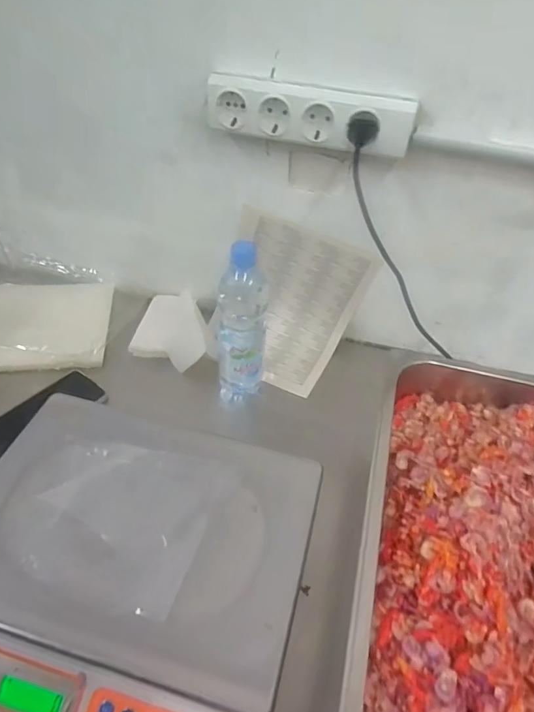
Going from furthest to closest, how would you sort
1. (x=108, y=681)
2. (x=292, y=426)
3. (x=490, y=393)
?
(x=292, y=426)
(x=490, y=393)
(x=108, y=681)

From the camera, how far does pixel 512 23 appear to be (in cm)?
50.8

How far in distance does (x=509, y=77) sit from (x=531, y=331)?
1.198ft

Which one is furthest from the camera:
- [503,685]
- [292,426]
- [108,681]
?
[292,426]

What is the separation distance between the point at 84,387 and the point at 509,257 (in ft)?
2.060

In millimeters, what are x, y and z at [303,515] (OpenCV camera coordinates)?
(36, 156, 461)

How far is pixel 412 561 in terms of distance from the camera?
1.318 feet

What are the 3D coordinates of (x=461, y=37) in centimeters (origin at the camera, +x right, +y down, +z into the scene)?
(21.7, -35.5, 52.3)

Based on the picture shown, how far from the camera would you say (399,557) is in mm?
408

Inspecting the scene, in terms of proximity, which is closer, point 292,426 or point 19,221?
point 292,426

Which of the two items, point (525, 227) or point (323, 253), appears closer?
point (525, 227)

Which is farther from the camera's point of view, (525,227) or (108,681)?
(525,227)

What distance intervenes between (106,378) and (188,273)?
207 mm

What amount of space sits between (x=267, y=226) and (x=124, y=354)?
11.89 inches

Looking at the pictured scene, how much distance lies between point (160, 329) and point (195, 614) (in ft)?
1.512

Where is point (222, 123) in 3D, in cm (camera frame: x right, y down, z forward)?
(-5.5, -28.3, 57.0)

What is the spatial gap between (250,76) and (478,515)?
0.522m

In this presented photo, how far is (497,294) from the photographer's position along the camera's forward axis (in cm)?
68.0

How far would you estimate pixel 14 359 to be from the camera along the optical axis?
0.724 m

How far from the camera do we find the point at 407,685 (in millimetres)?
349

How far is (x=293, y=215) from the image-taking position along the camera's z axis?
26.51 inches

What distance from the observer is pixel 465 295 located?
69.8cm

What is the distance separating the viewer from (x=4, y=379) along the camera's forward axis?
0.710 m
